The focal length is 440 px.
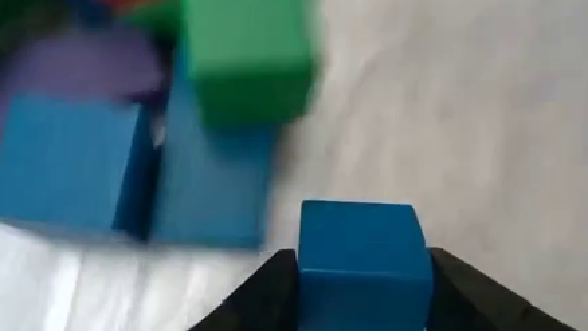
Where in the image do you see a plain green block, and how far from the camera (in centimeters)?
(246, 34), 9.8 centimeters

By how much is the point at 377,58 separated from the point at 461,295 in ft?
0.325

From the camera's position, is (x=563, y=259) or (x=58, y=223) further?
(x=563, y=259)

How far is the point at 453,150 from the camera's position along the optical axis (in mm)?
144

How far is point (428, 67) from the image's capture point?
155 millimetres

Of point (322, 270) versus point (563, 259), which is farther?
point (563, 259)

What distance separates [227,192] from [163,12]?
4.9cm

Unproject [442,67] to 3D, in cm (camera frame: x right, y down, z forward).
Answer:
(5.3, -3.5, 15.5)

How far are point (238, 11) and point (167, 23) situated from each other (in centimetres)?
2.8

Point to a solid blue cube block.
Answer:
(363, 278)

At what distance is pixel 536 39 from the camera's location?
0.164m

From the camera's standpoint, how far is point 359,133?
0.470 feet

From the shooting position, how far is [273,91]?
0.101 meters

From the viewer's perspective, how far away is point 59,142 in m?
0.100

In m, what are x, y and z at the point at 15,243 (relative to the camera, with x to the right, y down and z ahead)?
(-0.077, 0.022, 0.121)

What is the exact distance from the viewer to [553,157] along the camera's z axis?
147mm

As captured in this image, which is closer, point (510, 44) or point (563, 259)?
point (563, 259)

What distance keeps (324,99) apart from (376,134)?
0.82 inches

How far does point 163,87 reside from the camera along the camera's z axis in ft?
0.407
